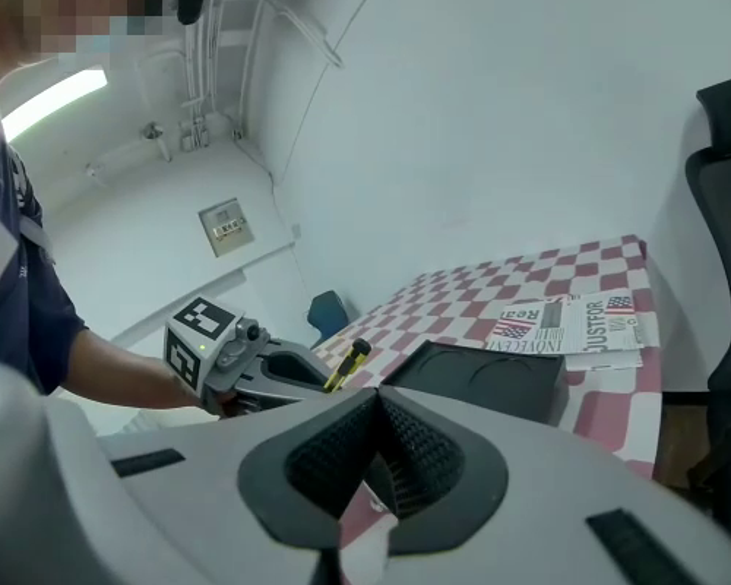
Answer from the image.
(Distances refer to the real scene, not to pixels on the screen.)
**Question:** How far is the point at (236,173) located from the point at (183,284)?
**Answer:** 1.38 m

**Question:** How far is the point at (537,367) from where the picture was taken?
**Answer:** 0.23 m

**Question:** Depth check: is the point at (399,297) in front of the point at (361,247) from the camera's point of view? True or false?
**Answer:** true

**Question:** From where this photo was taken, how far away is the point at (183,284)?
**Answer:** 1.95 m

